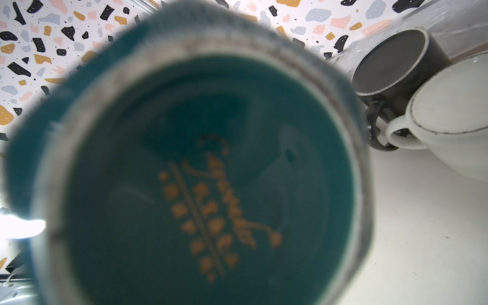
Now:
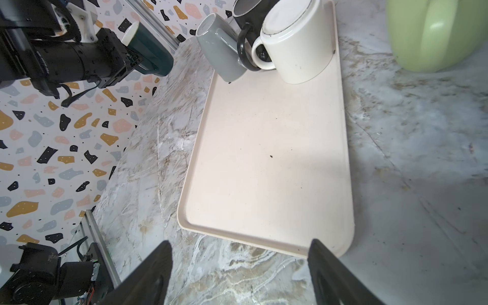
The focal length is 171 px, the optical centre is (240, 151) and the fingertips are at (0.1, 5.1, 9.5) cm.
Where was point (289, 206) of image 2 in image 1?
out of view
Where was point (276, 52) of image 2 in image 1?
[444, 152]
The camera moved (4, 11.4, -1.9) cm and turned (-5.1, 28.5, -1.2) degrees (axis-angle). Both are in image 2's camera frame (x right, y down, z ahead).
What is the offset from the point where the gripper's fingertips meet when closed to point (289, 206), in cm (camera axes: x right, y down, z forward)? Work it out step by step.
Match in image 1: out of view, so can't triangulate
Depth by eye: about 20.8 cm
Right of the camera: about 6.0 cm
Down from the camera: about 6.2 cm
From the fingertips = (right, down, depth) - fingertips = (6.0, 6.2, 20.8) - (0.1, 5.1, 9.5) = (5.9, 1.1, 11.3) cm
Between the fingers? no
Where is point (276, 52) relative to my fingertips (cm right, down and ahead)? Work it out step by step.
Match in image 1: (444, 152)
Lens distortion: small, but non-square pixels can throw off triangulation
Depth by eye: about 23.5 cm
Right of the camera: about 5.0 cm
Down from the camera: about -12.6 cm
From the fingertips = (right, down, depth) - fingertips = (5.0, -12.6, 23.5) - (0.1, 5.1, 9.5) = (4.9, -17.7, 14.0) cm
Between the fingers? no
